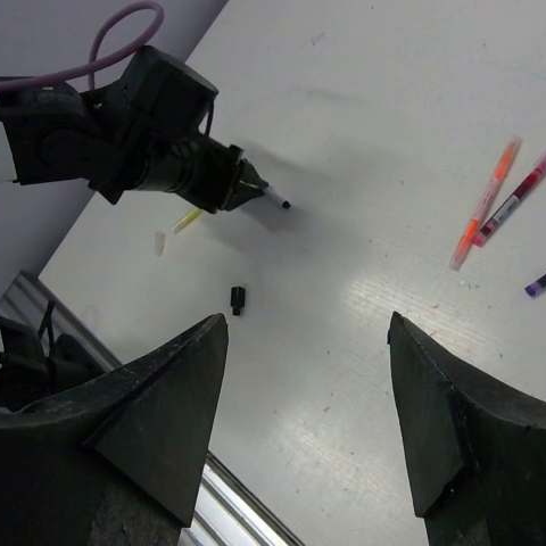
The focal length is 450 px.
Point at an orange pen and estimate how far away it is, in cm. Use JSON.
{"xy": [484, 205], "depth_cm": 44.0}
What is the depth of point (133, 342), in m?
0.583
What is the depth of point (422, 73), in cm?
54.0
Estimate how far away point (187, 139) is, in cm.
42.2
